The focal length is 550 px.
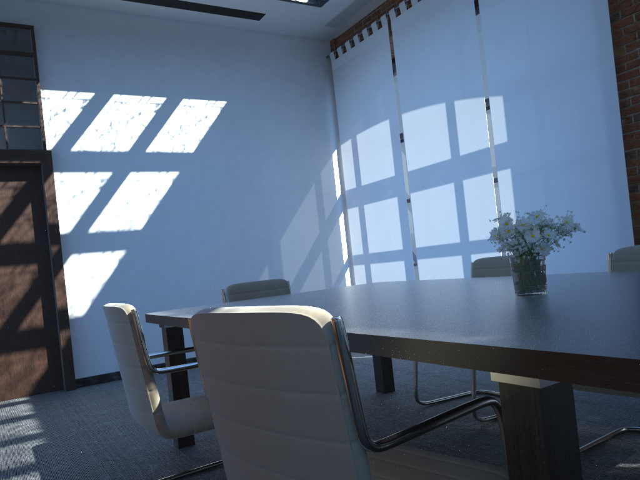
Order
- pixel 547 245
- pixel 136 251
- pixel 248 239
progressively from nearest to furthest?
pixel 547 245 → pixel 136 251 → pixel 248 239

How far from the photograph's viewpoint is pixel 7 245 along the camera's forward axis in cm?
548

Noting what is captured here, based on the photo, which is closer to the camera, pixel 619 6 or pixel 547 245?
pixel 547 245

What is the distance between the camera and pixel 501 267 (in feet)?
11.8

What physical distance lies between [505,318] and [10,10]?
6104 millimetres

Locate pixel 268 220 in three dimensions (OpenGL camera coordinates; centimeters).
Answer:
(-64, 51, -691)

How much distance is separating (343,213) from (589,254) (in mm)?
3570

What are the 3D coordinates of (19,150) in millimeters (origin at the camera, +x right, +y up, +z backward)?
(-2963, 1094, -5452)

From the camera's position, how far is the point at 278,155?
703 cm

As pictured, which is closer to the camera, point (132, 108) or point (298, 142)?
point (132, 108)

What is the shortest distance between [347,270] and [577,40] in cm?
396

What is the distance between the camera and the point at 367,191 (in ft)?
22.9

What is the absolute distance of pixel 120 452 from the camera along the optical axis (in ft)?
10.9

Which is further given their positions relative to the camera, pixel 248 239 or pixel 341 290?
pixel 248 239

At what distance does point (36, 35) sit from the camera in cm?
567

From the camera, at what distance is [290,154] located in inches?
281

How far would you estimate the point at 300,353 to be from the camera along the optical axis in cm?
107

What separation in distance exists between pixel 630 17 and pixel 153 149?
4.71m

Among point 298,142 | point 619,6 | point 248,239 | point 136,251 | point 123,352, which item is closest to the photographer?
point 123,352

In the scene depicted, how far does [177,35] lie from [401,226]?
3427mm

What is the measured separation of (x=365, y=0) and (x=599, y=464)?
18.6 ft

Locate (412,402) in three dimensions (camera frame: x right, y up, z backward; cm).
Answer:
(62, -95, -374)

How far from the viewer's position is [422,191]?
20.1 feet
